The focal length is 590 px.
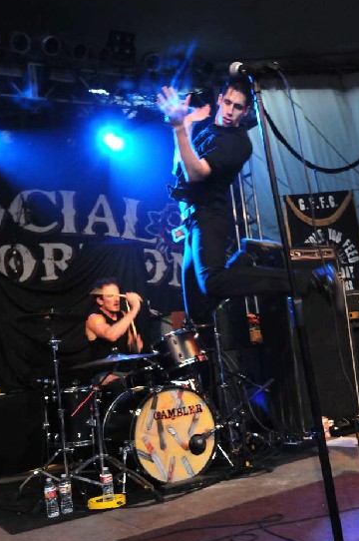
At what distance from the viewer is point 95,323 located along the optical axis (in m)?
5.73

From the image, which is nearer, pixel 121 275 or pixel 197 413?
pixel 197 413

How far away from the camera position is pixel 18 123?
7.09 meters

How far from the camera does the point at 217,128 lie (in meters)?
3.49

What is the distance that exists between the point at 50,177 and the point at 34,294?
1.55 metres

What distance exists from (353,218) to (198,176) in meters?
4.93

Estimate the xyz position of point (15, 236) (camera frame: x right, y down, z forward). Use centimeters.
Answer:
(-194, -41, 694)

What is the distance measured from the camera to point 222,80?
770 centimetres

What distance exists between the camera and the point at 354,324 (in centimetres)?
611

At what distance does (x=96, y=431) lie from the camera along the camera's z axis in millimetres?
4391

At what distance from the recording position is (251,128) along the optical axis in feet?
24.5

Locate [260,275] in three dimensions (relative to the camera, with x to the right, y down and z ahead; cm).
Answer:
(46, 3, 329)

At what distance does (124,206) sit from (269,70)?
560cm

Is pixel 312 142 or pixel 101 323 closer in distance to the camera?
pixel 101 323

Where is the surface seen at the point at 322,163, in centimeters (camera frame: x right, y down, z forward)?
(196, -147, 804)

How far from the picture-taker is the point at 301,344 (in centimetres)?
215

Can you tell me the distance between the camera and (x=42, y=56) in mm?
6397

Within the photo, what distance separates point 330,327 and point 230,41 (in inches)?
173

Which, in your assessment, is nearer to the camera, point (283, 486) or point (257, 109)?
point (257, 109)

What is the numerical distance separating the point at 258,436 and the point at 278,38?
18.0 ft

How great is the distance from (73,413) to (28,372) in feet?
6.37

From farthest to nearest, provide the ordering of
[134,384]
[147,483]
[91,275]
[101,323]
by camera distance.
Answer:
[91,275]
[101,323]
[134,384]
[147,483]

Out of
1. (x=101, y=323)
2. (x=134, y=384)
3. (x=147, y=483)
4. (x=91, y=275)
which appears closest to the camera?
(x=147, y=483)
